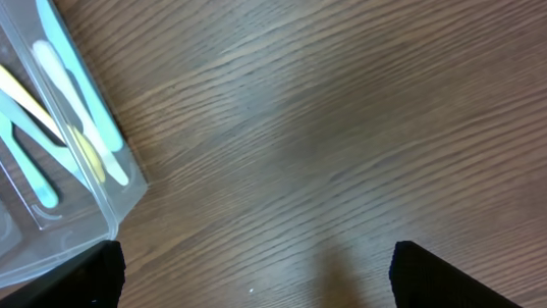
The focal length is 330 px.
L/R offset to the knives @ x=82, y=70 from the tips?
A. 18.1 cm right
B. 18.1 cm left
B.
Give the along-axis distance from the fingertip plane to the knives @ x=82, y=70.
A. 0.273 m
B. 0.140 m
A.
